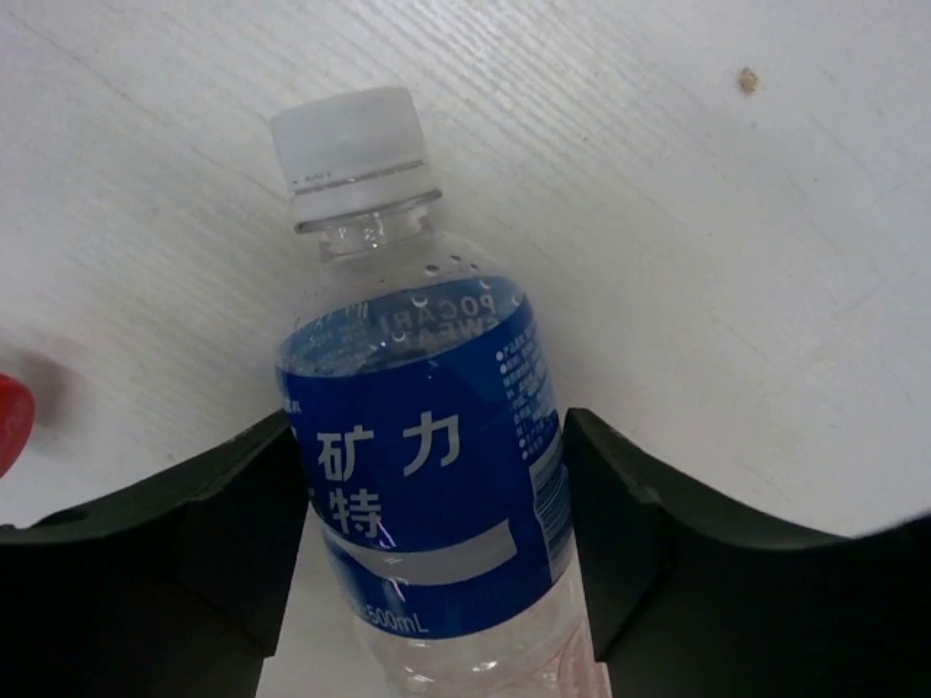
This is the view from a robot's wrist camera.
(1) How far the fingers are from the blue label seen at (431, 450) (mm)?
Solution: 39
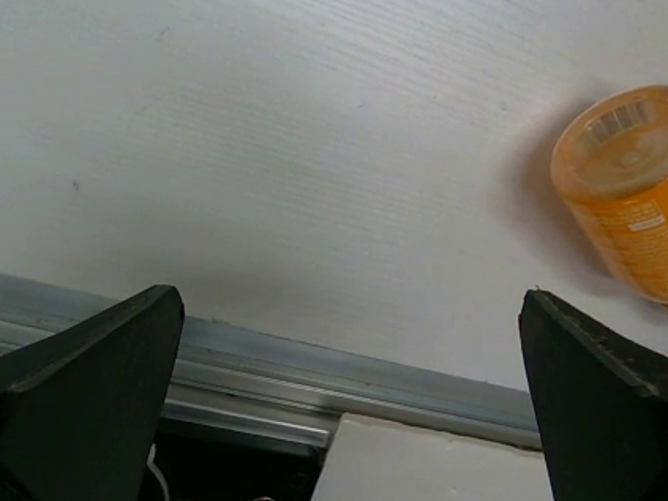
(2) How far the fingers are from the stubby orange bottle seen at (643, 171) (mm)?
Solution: 139
